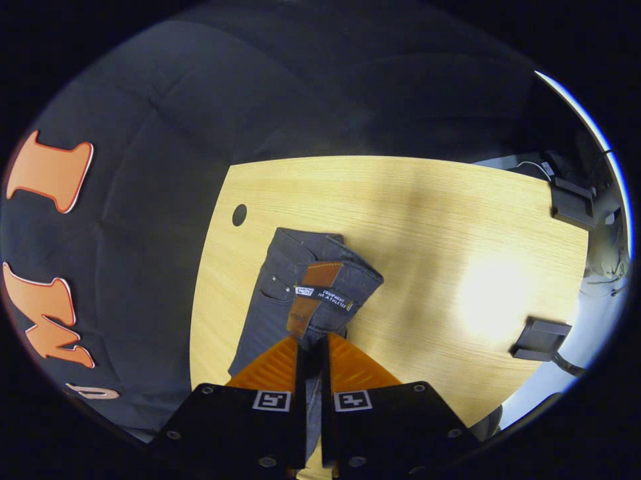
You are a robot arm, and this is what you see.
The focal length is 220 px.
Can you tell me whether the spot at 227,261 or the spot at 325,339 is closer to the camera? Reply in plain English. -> Between the spot at 227,261 and the spot at 325,339, the lens is nearest to the spot at 325,339.
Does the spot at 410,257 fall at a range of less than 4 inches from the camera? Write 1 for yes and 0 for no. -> 0
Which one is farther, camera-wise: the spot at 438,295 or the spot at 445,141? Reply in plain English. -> Comparing the spot at 438,295 with the spot at 445,141, the object at greater depth is the spot at 445,141.
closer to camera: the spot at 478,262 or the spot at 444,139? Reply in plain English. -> The nearer to the camera, of the spot at 478,262 and the spot at 444,139, is the spot at 478,262.
